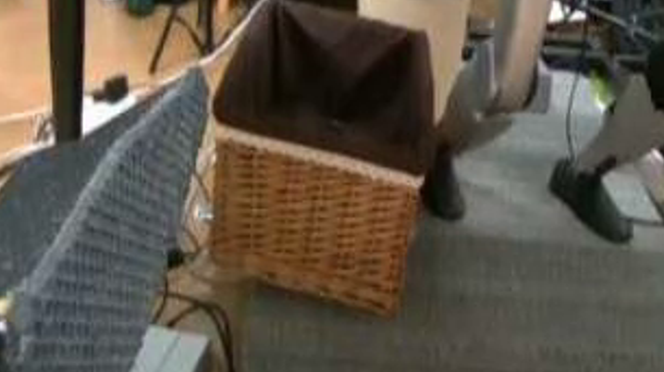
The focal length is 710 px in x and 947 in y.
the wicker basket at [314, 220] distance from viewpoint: 103.2 centimeters
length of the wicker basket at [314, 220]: 28.7 centimeters
